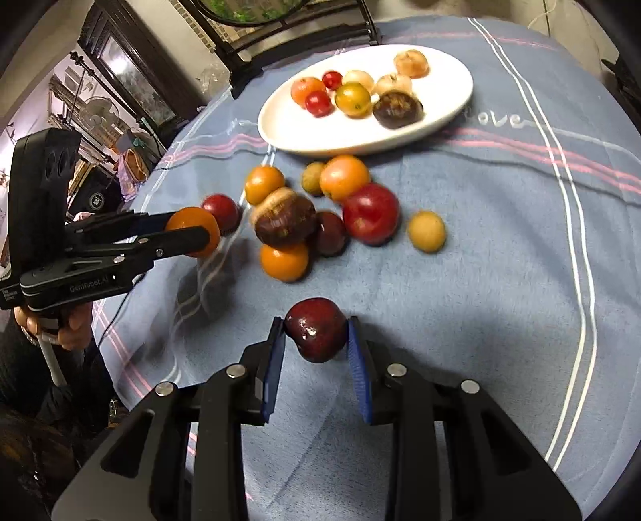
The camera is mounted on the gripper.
Q1. Is the point at (x=166, y=351) farther from the camera than the point at (x=338, y=459)? Write 1 for yes and 0 for no.
A1. 1

Q2. Of the point at (x=419, y=106) and the point at (x=493, y=142), which has the smaller depth?
A2. The point at (x=493, y=142)

Q3. what is distance between the point at (x=338, y=459) and the point at (x=360, y=235)
Report lengths in mm.
A3. 144 millimetres

Q4. What distance separates the point at (x=360, y=235) from the camera? Report lengths in mm.
A4. 156 millimetres

